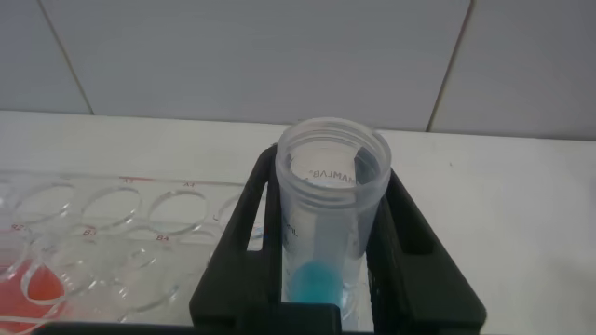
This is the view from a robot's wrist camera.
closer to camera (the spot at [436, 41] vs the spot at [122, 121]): The spot at [436, 41]
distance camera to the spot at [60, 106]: 357mm
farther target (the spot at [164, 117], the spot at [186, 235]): The spot at [164, 117]
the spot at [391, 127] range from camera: 348mm
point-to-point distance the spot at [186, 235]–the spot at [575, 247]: 295mm
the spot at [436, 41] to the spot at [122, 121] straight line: 351mm
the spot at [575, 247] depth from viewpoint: 227mm
